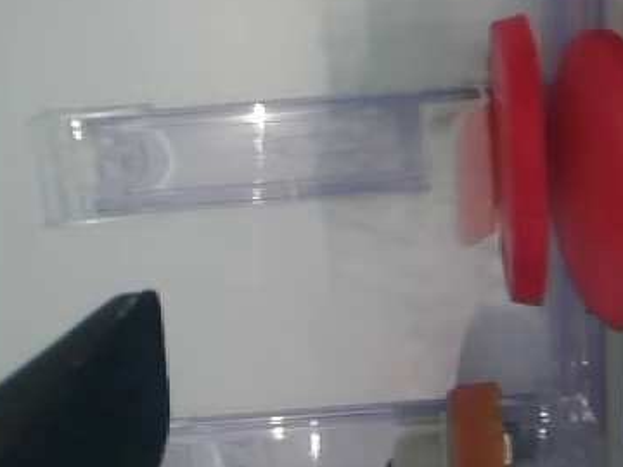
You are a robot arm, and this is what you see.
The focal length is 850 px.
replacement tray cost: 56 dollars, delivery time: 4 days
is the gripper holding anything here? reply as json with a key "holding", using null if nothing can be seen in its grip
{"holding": null}
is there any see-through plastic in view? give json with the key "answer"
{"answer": "yes"}
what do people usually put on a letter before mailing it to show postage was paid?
a stamp
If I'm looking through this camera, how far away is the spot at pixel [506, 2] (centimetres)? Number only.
25.7
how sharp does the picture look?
a bit soft and blurry
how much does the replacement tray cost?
the replacement tray costs 56 dollars.
